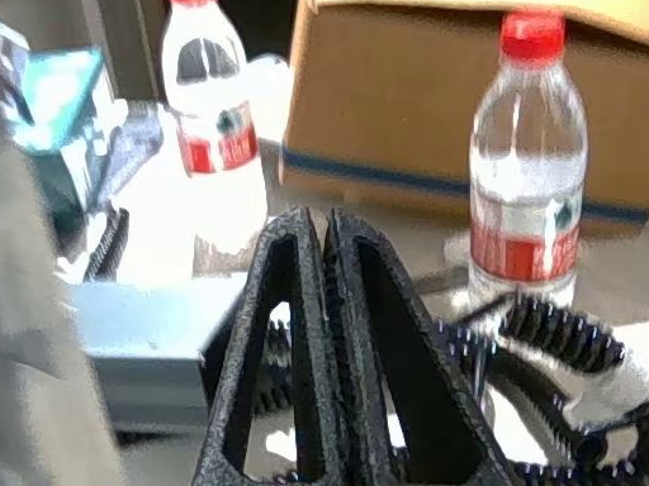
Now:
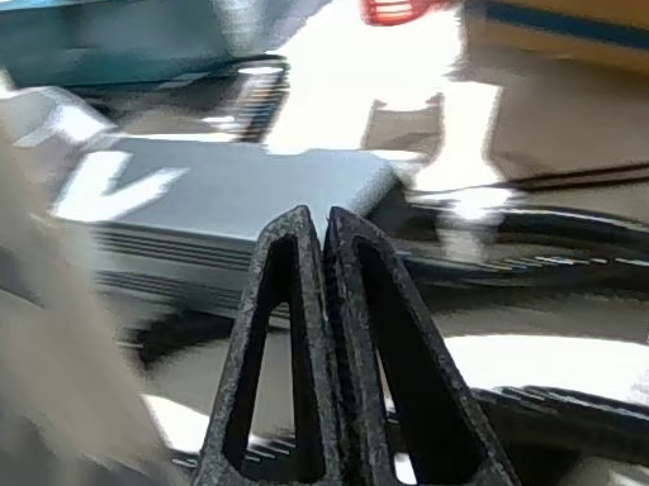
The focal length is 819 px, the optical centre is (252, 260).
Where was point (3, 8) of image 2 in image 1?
out of view
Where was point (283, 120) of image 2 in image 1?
[125, 261]
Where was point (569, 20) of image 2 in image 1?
[358, 168]
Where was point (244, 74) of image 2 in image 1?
[86, 221]
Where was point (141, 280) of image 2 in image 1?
hidden
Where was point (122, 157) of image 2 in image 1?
out of view
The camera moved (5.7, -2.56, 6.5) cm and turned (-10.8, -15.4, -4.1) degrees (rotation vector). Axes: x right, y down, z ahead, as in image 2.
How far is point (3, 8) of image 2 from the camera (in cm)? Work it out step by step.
In image 1: out of view, so can't triangulate
Depth by eye ≈ 64.7 cm
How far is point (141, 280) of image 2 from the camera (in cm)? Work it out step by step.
In image 1: hidden, so can't triangulate
Depth by eye ≈ 44.9 cm
